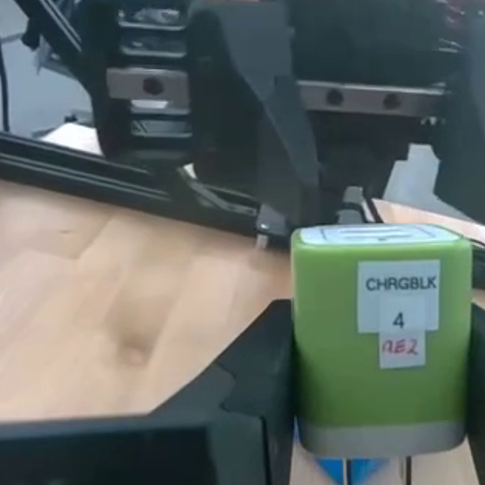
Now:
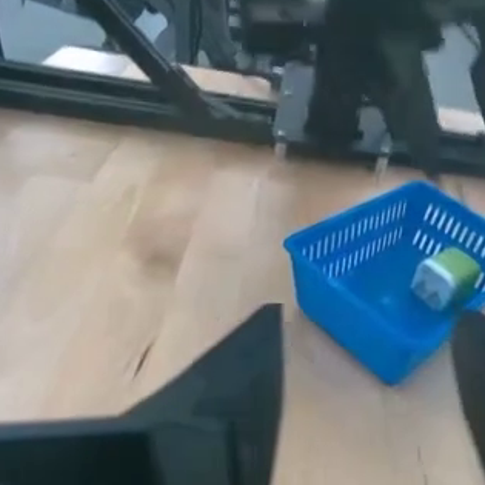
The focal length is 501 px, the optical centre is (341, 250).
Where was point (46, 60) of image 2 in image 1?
[50, 136]
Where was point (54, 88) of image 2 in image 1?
[54, 166]
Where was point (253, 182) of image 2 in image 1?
[232, 270]
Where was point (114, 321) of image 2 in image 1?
[83, 403]
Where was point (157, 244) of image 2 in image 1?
[134, 326]
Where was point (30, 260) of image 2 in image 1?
[7, 336]
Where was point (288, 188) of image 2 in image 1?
[266, 279]
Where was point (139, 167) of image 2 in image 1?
[125, 247]
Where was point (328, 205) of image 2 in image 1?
hidden
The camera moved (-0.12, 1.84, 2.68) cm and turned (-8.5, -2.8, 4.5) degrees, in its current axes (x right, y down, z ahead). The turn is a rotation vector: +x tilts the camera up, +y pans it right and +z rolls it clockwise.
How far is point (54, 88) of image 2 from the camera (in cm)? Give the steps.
In image 1: (54, 166)
Lens distortion: small
Without the rotation = (54, 166) rotated by (8.5, 2.8, -4.5) degrees = (68, 113)
Disparity in y = 113 − 88 = 25 px
Pixels from centre = 113 − 250 = -137 px
Depth = (focal length × move down − pixels from centre × move ahead) / disparity = (501 × 1.84 − (-137) × 2.68) / 25 = (921.84 − (-367.16)) / 25 = 1289 / 25 = 51.6 cm
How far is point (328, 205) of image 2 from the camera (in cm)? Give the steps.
In image 1: hidden, so can't triangulate
Depth by eye ≈ 46.4 cm
